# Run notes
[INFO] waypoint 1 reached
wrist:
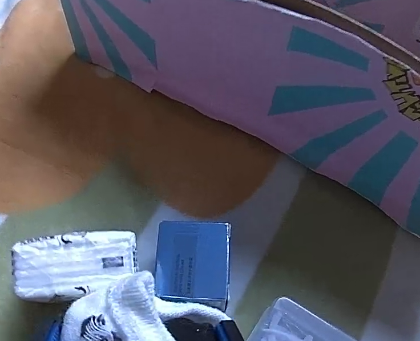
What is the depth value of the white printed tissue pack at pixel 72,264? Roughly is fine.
12 centimetres.
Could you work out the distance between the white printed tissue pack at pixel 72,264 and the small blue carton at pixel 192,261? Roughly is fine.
6 centimetres.
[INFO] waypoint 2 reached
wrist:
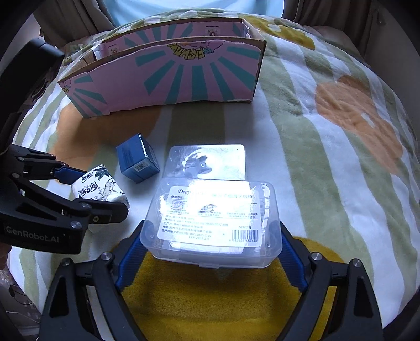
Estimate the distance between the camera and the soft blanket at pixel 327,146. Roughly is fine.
18 centimetres.
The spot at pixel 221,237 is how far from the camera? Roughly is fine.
8 centimetres.
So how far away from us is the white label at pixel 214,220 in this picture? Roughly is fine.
9 centimetres.
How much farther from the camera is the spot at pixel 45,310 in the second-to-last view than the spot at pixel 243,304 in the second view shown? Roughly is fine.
5 centimetres.
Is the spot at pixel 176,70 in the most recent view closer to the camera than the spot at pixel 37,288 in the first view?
No.
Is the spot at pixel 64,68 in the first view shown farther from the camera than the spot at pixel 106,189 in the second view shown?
Yes.
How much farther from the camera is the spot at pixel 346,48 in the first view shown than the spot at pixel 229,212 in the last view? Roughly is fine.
5 centimetres.
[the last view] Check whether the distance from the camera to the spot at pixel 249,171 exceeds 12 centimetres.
Yes.
